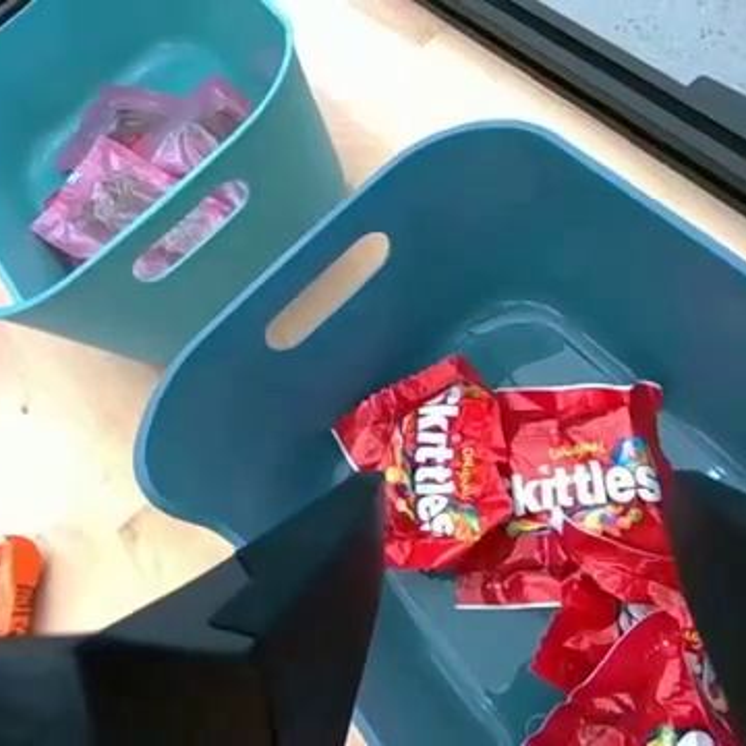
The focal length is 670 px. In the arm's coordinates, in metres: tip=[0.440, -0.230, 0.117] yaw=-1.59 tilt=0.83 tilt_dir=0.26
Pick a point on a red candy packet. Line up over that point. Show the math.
Red candy packet: at (419, 434)
Where the gripper would land: (594, 569)
Error right in the image ≈ -0.052 m
Error up in the image ≈ 0.044 m
Image right, in the arm's axes = (cos(yaw), sin(yaw)) = (cos(-1.59), sin(-1.59)) = (-0.019, -1.000)
Image up, in the arm's axes = (-sin(yaw), cos(yaw)) = (1.000, -0.019)
Move = error right * image right + error up * image up = -0.052 * (-0.019, -1.000) + 0.044 * (1.000, -0.019) = (0.045, 0.051) m
Goal = tip + move = (0.440, -0.230) + (0.045, 0.051) = (0.485, -0.179) m
Length of the move = sqrt(0.045^2 + 0.051^2) = 0.068 m
Lined up before moving (within 0.02 m)? 0.068 >= 0.02, so no
